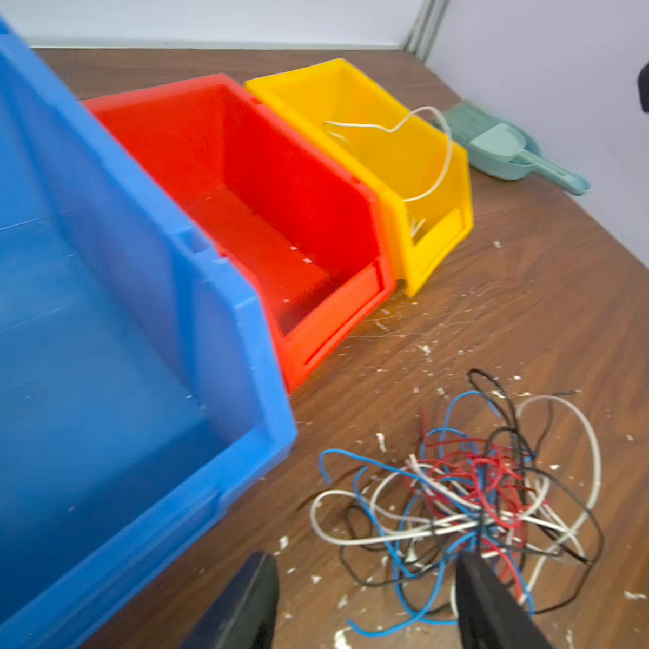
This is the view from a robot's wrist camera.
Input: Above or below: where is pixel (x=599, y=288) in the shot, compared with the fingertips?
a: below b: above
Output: b: above
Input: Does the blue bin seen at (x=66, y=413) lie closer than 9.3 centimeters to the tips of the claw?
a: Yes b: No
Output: b: No
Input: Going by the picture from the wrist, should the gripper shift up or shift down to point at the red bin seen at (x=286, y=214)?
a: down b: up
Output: b: up
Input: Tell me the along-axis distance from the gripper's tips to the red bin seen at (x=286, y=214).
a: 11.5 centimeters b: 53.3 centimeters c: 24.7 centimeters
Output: c: 24.7 centimeters
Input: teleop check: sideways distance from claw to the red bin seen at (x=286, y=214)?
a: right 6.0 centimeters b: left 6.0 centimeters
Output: b: left 6.0 centimeters
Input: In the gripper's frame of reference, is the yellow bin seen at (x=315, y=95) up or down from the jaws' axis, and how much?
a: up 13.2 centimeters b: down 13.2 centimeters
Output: a: up 13.2 centimeters
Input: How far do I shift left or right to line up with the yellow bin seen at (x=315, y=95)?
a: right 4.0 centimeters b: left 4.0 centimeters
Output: b: left 4.0 centimeters
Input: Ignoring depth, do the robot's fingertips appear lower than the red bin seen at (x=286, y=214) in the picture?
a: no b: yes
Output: b: yes
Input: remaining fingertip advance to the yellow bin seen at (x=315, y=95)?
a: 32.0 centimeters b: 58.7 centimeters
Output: a: 32.0 centimeters
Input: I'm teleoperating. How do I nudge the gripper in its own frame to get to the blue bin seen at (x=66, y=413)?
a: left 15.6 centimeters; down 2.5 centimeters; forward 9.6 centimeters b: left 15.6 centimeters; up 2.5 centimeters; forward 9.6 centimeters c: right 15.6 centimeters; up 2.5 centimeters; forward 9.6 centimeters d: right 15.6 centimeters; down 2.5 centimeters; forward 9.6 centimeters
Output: a: left 15.6 centimeters; down 2.5 centimeters; forward 9.6 centimeters
